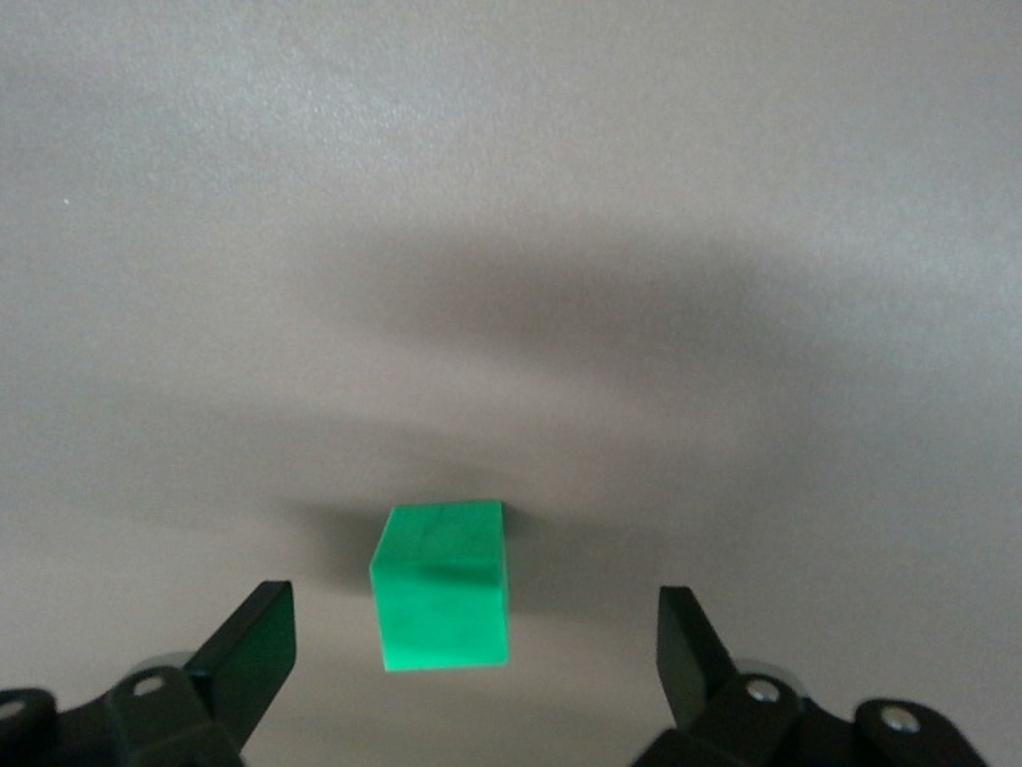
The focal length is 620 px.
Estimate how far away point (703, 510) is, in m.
0.188
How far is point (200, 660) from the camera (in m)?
0.116
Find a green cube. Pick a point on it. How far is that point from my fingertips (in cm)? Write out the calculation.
Where the fingertips would meet: at (476, 624), depth ~ 16.4 cm
Green cube: at (444, 585), depth ~ 15.7 cm
Forward = object depth - fingertip depth = 15.7 - 16.4 = -0.7 cm
Right of the fingertips ~ -0.8 cm
Down from the fingertips ~ -1.3 cm
Straight-line distance = sqrt(forward**2 + right**2 + down**2) = sqrt((-0.7)**2 + (-0.8)**2 + (-1.3)**2) = 1.7 cm
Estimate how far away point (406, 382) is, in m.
0.179
